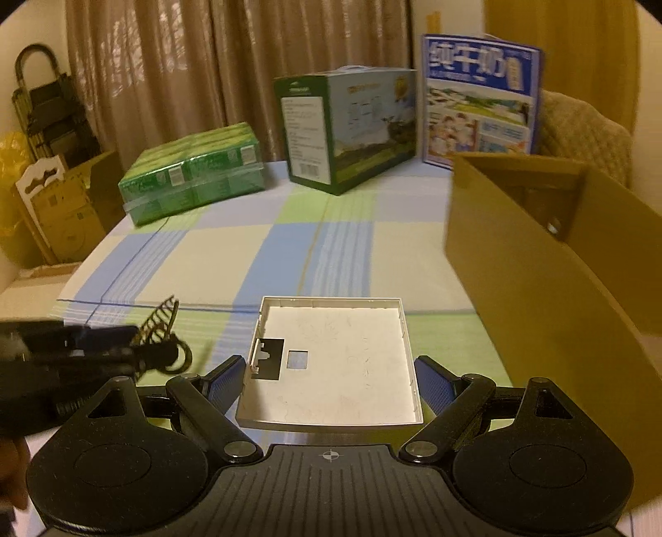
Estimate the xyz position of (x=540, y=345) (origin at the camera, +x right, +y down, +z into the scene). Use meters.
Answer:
(0.147, 0.042, 0.177)

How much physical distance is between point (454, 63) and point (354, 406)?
1.897 feet

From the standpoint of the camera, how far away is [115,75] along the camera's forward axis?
1094 millimetres

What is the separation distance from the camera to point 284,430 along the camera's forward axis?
0.124 meters

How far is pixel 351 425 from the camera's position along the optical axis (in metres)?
0.120

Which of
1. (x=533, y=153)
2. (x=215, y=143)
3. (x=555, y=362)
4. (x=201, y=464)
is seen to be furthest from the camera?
(x=215, y=143)

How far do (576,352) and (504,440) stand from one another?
0.442 ft

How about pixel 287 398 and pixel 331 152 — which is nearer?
pixel 287 398

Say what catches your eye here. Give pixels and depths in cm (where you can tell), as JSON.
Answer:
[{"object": "folded trolley", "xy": [50, 108]}, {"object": "open brown cardboard box", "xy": [550, 248], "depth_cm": 15.4}, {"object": "flat white square plastic cover", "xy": [335, 359], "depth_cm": 15.0}, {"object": "padded chair", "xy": [579, 132]}]

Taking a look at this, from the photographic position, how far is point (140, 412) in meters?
0.063

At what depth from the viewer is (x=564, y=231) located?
34.8 centimetres

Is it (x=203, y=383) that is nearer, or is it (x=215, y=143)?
(x=203, y=383)

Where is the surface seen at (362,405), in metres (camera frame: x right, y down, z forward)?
(0.015, 0.053, 0.131)

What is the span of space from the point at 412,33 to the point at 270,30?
2.086 feet

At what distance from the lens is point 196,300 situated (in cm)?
33.7

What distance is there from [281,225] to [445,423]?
40.9cm

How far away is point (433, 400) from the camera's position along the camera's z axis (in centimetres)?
10.9

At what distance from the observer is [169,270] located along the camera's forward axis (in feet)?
1.266
